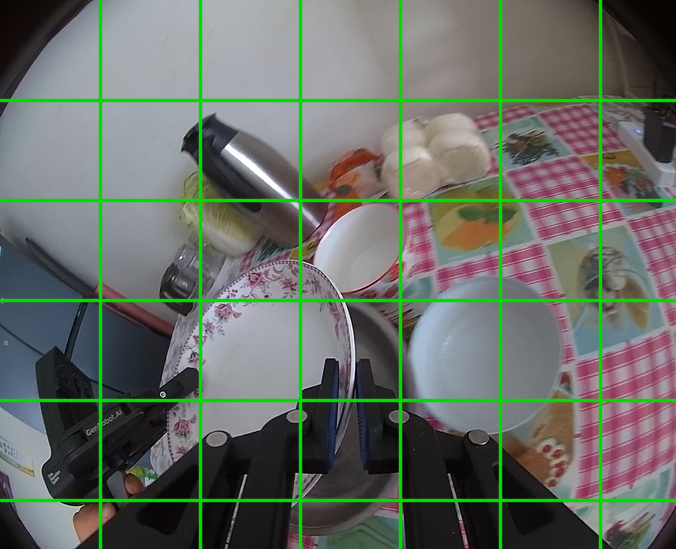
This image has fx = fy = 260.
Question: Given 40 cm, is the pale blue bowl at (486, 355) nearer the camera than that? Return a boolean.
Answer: true

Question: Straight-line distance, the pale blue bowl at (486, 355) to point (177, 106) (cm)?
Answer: roughly 68.7 cm

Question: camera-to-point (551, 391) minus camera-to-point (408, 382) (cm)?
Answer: roughly -5.6 cm

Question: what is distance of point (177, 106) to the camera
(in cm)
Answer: roughly 36.2 cm

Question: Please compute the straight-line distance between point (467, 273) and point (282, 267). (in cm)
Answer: roughly 18.3 cm

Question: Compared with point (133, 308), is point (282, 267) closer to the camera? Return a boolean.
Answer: true

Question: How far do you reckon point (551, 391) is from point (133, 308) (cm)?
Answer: roughly 176.0 cm

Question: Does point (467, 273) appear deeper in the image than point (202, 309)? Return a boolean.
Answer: false

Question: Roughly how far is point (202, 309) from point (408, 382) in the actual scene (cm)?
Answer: roughly 57.8 cm

